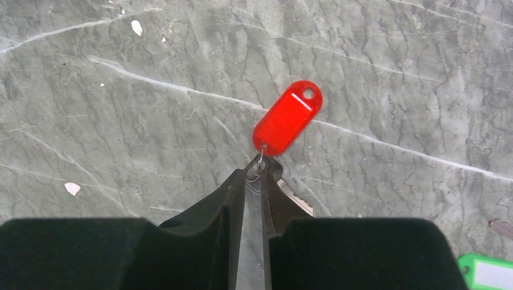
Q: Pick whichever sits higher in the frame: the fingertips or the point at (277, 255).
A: The fingertips are higher in the frame.
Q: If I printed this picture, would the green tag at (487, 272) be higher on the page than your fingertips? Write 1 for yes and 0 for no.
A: 0.
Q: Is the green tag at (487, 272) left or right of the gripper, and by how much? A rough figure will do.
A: Maybe 15 centimetres to the right.
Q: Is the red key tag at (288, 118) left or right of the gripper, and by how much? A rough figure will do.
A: Maybe 2 centimetres to the right.
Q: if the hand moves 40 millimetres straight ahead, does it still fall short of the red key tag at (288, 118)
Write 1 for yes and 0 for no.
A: 0
